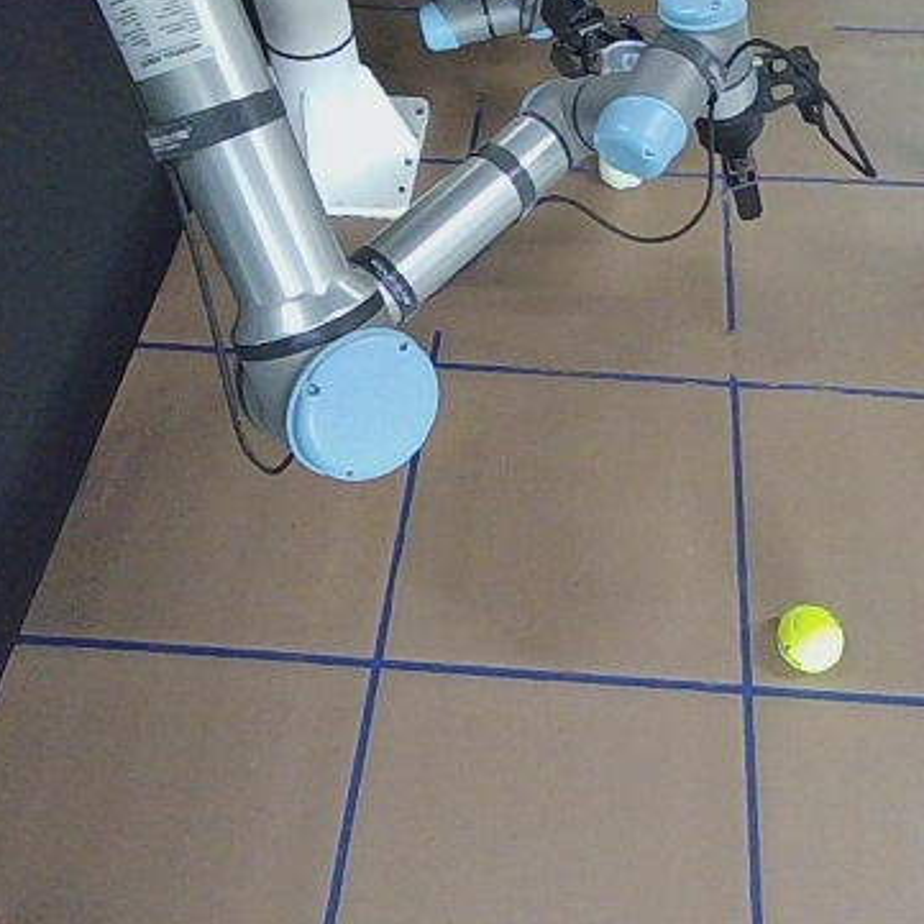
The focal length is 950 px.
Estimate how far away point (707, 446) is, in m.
1.182
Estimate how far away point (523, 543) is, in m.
1.099
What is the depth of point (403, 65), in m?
1.620
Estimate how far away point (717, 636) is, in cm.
103.9
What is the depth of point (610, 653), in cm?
102.8
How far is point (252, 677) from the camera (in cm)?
101.0
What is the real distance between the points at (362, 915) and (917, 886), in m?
0.525
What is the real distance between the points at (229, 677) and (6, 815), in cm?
23.7
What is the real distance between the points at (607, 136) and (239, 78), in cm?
34.8
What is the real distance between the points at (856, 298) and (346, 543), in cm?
76.4
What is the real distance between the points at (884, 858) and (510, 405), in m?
0.650
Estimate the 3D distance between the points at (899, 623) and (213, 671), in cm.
75.2
